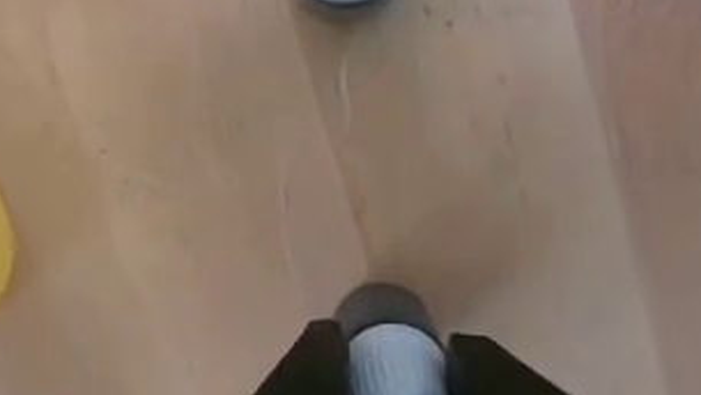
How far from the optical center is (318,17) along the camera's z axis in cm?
12.9

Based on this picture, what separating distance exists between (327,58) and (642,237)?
65 millimetres

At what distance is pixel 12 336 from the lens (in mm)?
135

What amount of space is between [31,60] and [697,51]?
11.6 cm

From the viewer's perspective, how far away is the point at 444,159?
0.436 feet

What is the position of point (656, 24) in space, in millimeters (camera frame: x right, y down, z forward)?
(53, -30, 130)

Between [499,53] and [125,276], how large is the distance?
0.255ft

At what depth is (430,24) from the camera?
0.13 m

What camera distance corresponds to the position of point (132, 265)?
134 millimetres

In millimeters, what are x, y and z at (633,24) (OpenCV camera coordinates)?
(49, -30, 130)

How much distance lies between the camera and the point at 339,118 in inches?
5.18

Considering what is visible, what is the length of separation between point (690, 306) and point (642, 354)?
0.01 m

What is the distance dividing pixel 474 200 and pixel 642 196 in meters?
0.03

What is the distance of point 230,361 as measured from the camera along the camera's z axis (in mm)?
137

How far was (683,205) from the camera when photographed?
0.14m

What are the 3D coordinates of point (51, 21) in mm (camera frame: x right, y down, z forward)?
(-52, -30, 128)

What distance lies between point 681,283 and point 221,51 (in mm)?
93

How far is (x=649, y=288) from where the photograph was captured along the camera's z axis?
13.7 cm
